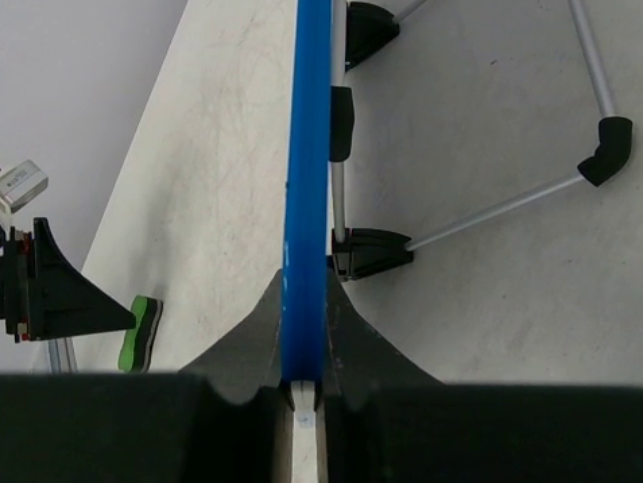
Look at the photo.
<question>Give the depth of the spot at pixel [312, 140] relative to the camera. [inches] Say it as you would aloud.</question>
<answer>three inches</answer>
<question>Am I right that the spot at pixel [564, 356] is closer to the camera than the spot at pixel [159, 142], or not?</question>
<answer>yes</answer>
<question>What's the range from the camera to the spot at pixel [487, 327] in inches? Say it as you would aloud.</question>
<answer>nine inches</answer>
<question>depth of the spot at pixel [322, 93]
[inches] Say it as you would aloud.</question>
<answer>four inches</answer>
<question>Of the spot at pixel [247, 344] and the spot at pixel [258, 209], which has the smaller depth?</question>
<answer>the spot at pixel [247, 344]</answer>
